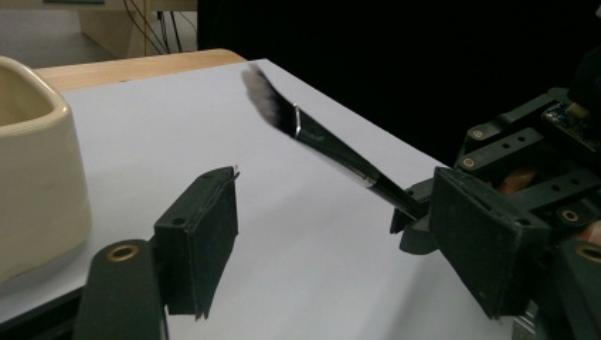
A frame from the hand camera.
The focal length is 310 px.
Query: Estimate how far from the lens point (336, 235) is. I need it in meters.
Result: 0.295 m.
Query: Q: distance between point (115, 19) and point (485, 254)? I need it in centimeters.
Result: Roughly 189.3 cm.
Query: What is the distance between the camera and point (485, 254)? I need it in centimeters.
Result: Around 7.5 cm.
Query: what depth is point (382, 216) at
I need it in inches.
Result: Somewhere near 13.2 in.
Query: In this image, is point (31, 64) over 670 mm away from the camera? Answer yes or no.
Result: yes
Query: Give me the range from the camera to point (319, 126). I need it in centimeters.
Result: Approximately 7.6 cm.
